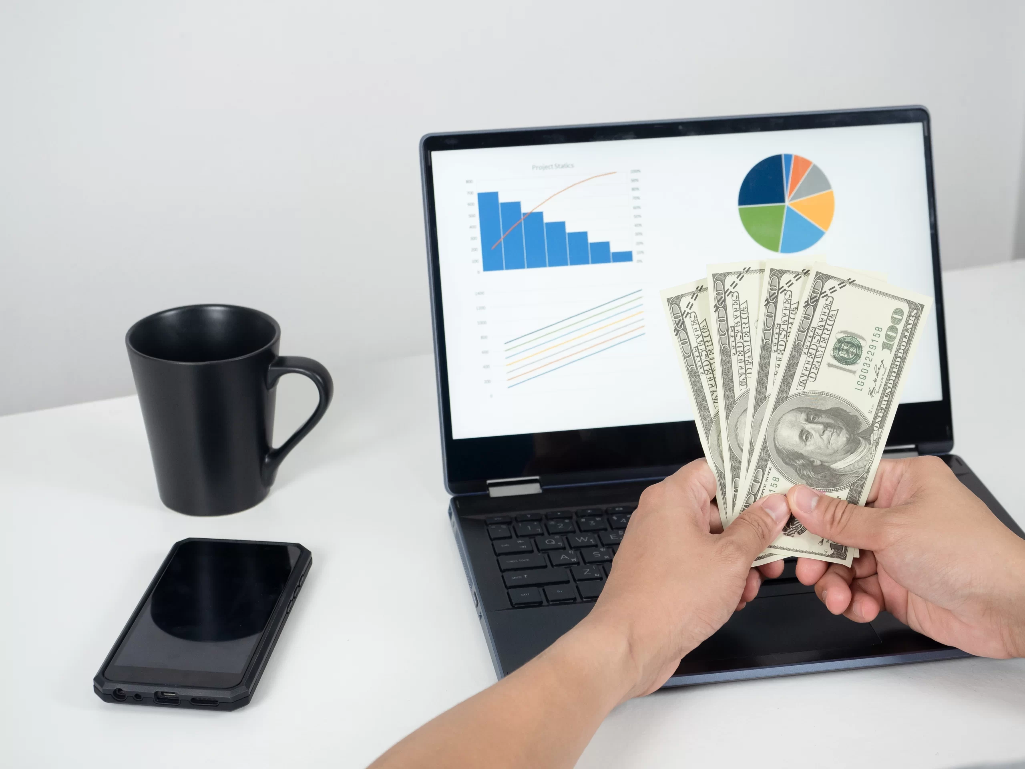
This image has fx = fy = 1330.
Prompt: Not the pixel distance, the real one: how far is the black phone case @ column 197, row 693 from the hundred dollar bill @ column 835, row 397? (in mm) Just the number.
Response: 362

Prompt: does the laptop keyboard exceed 300 mm in distance from the camera
Response: Yes

Prompt: Is distance camera to the smartphone smaller than 1000 mm?
Response: Yes

